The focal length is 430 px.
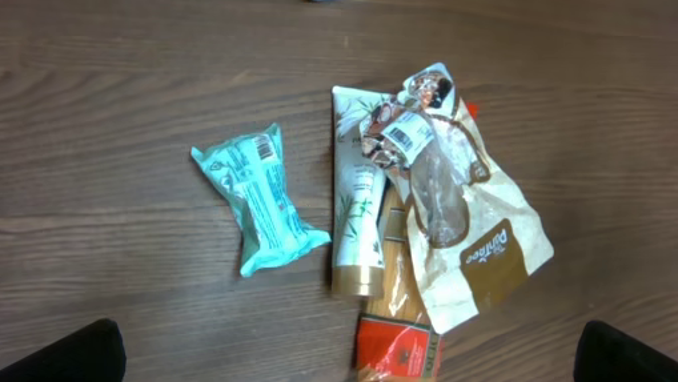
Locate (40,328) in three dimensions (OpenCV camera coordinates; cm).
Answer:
(-22.7, 10.4, 32.8)

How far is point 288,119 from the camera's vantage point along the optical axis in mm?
428

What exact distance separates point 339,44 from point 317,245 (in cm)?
22.2

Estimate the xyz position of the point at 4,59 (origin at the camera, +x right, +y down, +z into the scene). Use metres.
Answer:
(-0.274, -0.108, 0.354)

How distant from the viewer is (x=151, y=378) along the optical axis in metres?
0.346

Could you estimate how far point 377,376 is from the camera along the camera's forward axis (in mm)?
374

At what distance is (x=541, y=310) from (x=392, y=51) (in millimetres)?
341

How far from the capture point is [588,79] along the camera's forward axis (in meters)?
0.591

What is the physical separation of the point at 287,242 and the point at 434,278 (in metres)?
0.131

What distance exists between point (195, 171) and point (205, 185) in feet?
0.053

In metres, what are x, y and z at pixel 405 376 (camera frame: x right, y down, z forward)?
(0.059, 0.164, 0.382)

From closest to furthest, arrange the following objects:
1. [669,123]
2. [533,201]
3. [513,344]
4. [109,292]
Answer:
[109,292] → [513,344] → [533,201] → [669,123]

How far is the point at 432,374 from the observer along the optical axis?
1.319ft

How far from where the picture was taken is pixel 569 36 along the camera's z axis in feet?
1.950

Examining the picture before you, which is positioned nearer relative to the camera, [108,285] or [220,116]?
[108,285]

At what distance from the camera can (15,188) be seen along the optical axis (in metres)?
0.339

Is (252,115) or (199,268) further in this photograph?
(252,115)

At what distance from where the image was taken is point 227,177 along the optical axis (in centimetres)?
37.3

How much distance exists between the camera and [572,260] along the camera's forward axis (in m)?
0.520

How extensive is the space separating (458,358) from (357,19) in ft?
1.245

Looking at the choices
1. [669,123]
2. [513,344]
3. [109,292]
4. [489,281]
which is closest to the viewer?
[109,292]
